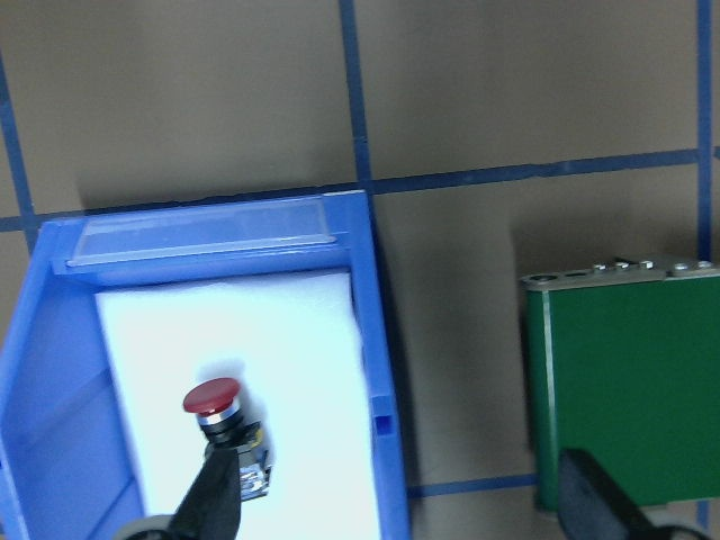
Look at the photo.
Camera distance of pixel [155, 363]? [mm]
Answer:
Around 354 millimeters.
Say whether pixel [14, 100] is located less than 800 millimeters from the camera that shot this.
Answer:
Yep.
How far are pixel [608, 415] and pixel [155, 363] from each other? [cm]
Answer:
Around 29.7 centimeters.
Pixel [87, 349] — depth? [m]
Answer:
Around 0.331 meters.
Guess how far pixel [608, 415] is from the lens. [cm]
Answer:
Around 32.7 centimeters.
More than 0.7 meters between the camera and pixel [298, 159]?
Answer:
Nope.
